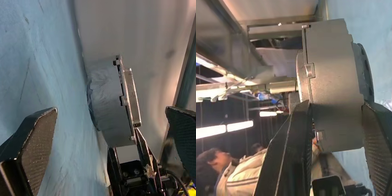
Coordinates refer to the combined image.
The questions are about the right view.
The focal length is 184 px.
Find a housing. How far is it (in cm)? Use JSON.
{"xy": [331, 84], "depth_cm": 9.2}
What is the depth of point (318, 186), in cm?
20.8
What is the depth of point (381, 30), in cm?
28.3
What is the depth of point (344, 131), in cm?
9.4
